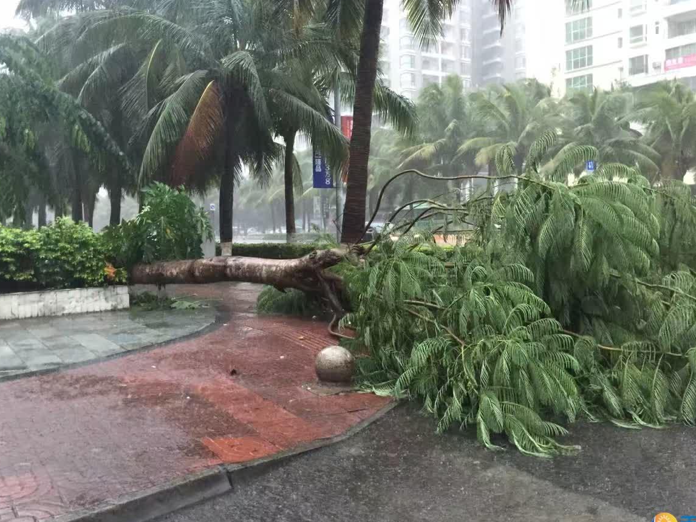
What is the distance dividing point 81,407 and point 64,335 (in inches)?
141

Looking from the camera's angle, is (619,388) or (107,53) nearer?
(619,388)

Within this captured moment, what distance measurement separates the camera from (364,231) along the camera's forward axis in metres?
10.8

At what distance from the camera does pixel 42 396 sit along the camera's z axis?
6348 mm

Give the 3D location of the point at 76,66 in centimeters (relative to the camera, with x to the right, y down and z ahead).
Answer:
(-888, -637, 2169)

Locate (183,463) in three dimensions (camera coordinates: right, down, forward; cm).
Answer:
(-115, 142, 467)

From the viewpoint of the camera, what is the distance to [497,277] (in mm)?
6271

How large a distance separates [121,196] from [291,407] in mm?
21021

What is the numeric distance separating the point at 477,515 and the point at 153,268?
9245 mm

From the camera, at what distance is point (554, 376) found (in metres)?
5.45

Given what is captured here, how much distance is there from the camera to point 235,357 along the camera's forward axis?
7974 millimetres

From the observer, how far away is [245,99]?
1750 cm

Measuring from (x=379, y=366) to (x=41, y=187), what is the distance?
12422 mm

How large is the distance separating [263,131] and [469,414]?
1406 cm

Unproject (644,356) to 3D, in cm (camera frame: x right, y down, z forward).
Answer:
(267, 86, 599)

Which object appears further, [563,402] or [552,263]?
[552,263]

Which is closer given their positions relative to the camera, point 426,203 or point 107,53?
point 426,203

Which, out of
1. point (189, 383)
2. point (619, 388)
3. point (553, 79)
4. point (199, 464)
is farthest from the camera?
point (553, 79)

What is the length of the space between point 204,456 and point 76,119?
11.8 meters

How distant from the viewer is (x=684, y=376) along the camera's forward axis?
574 cm

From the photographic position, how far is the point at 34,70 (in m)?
14.0

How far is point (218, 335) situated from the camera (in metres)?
9.41

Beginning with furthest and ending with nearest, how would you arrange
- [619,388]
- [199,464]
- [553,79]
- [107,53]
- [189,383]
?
1. [553,79]
2. [107,53]
3. [189,383]
4. [619,388]
5. [199,464]
